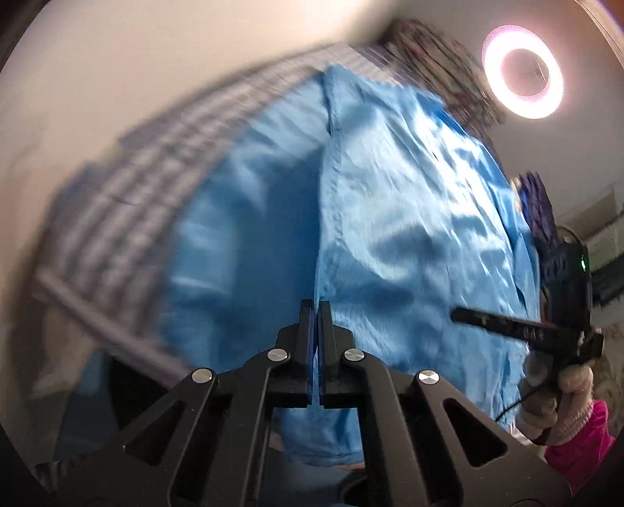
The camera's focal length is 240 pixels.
[request] At what distance from the camera does the light blue pinstriped fabric garment @ x=390, y=234 appear?
[reply] 212 millimetres
[request] depth of the grey striped sheet @ x=156, y=187
[reply] 153 millimetres
[request] Tell me how far into the scene the spot at x=139, y=241 sits, measured from the camera.
[reply] 136 millimetres
[request] From the camera, how far is the spot at x=130, y=335?
[reply] 116 millimetres
[request] Please report the distance between the lens and the spot at x=136, y=321.
[reply] 121 millimetres
